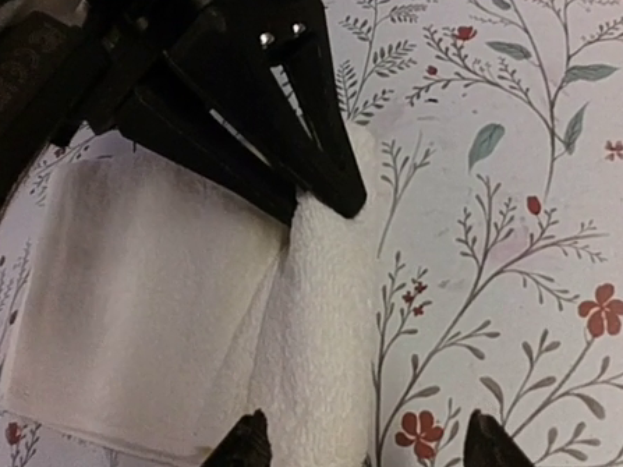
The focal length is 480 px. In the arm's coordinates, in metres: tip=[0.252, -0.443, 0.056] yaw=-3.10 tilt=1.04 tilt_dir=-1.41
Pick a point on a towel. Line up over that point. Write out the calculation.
Towel: pixel (179, 314)
Where the gripper would land: (401, 448)
Gap right in the picture ≈ -0.083 m
Gap up in the picture ≈ 0.048 m
Picture right, in the arm's axes = (cos(yaw), sin(yaw)) = (cos(-3.10), sin(-3.10)) = (-0.999, -0.042)
Picture up, in the arm's axes = (-sin(yaw), cos(yaw)) = (0.042, -0.999)
Move = gap right × picture right + gap up × picture up = -0.083 × (-0.999, -0.042) + 0.048 × (0.042, -0.999) = (0.085, -0.044) m
Goal = tip + move = (0.252, -0.443) + (0.085, -0.044) = (0.337, -0.487) m
Distance to move = √(0.085² + (-0.044)²) = 0.096 m
Lined up already (within 0.02 m)? 0.096 ≥ 0.02, so no
